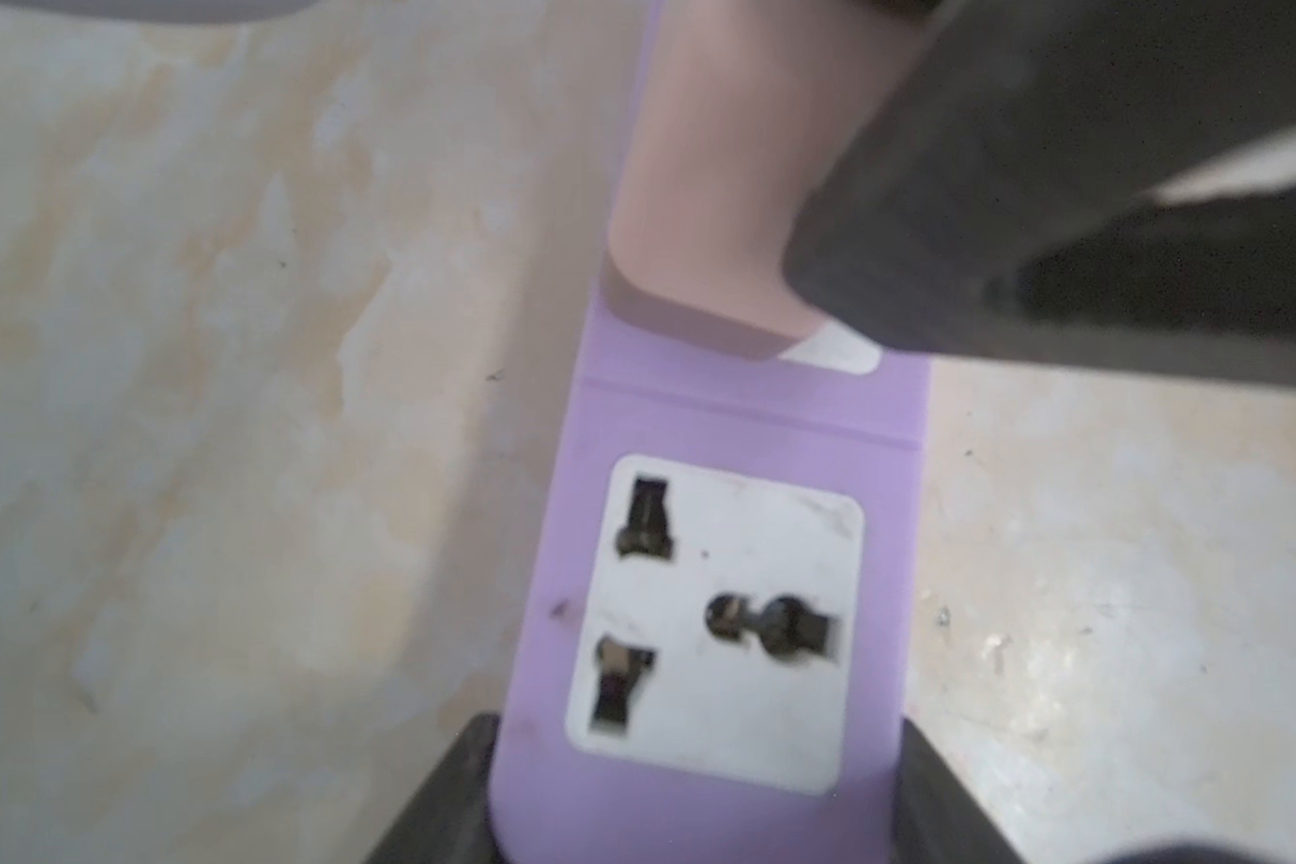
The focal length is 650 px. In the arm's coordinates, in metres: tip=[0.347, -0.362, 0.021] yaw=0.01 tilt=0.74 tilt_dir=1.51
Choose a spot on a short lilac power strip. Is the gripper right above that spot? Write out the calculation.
Short lilac power strip: at (755, 825)
Spot straight below the gripper: (660, 709)
Gap right in the image ≈ 0.008 m
Gap up in the image ≈ -0.004 m
Image right, in the arm's axes = (cos(yaw), sin(yaw)) = (cos(0.01), sin(0.01)) = (1.000, 0.010)
Image up, in the arm's axes = (-sin(yaw), cos(yaw)) = (-0.010, 1.000)
Move = gap right · image right + gap up · image up = 0.008 · (1.000, 0.010) + (-0.004) · (-0.010, 1.000) = (0.008, -0.004) m
New position = tip + move = (0.347, -0.362) + (0.008, -0.004) = (0.355, -0.366) m
Length of the move = √(0.008² + (-0.004)²) = 0.009 m
Lined up (within 0.02 m)? 0.009 < 0.02, so yes
